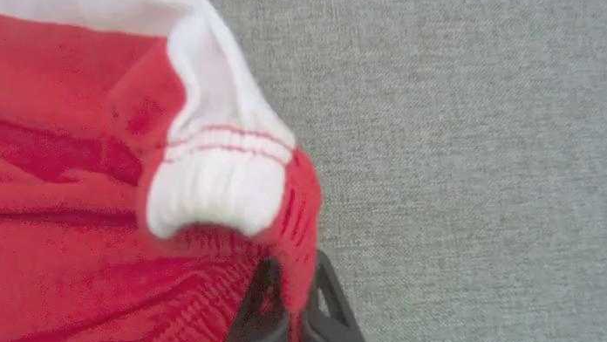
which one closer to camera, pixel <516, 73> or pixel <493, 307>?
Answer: pixel <493, 307>
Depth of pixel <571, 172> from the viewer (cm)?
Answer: 13.5 cm
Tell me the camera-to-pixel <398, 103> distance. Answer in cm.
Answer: 14.0 cm
